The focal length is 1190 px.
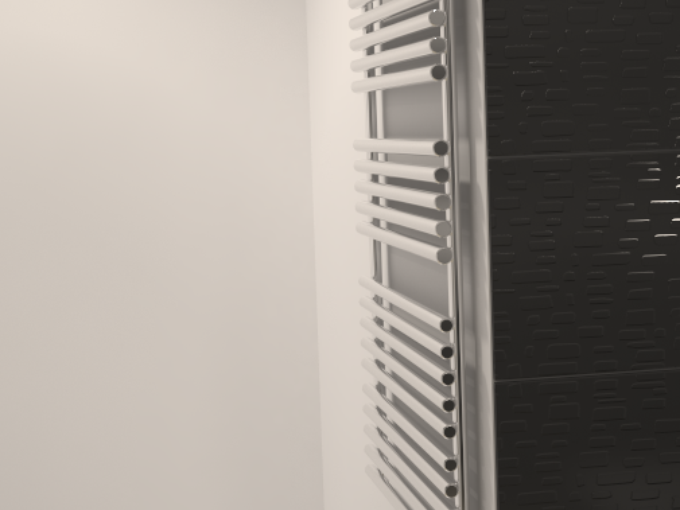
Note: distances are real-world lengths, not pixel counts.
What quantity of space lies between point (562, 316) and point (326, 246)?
106 centimetres

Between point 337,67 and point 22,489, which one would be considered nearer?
point 337,67

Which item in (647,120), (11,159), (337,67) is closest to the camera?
(647,120)

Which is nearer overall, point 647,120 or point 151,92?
point 647,120

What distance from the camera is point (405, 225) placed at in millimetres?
1685

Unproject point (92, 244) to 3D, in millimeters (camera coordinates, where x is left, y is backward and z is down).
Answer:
(537, -2565, -23)

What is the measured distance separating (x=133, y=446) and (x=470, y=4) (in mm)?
1479

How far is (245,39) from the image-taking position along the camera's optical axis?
2.59 metres

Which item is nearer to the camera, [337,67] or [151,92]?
[337,67]

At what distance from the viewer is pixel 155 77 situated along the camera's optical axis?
2557 millimetres

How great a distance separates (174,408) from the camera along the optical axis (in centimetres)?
264

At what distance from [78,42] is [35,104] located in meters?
0.16

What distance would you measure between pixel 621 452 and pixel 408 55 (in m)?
0.59

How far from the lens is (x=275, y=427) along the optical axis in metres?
2.69

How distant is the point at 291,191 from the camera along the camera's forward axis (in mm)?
2644

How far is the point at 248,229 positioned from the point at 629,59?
4.18 ft

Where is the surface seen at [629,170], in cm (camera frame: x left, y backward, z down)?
(-36, -152, -11)

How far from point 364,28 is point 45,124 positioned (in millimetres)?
887

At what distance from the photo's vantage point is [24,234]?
2.53 m

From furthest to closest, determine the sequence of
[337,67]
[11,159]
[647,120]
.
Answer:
1. [11,159]
2. [337,67]
3. [647,120]

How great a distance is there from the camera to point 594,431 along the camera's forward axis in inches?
60.9

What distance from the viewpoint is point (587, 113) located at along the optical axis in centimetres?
150

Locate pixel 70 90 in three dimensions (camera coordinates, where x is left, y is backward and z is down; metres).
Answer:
(0.58, -2.52, -0.35)
